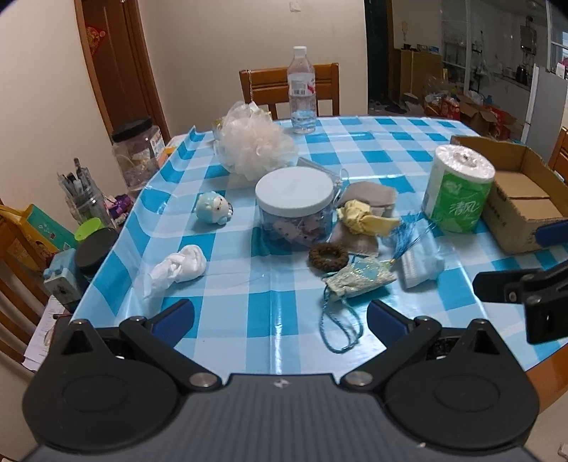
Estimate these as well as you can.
Based on this photo, what's the distance between the checked tablecloth seen at 270,306 and point 370,41? Looks like 164.9 in.
brown scrunchie visible? (yes/no) yes
Locate the green-wrapped toilet roll with one point. 458,188
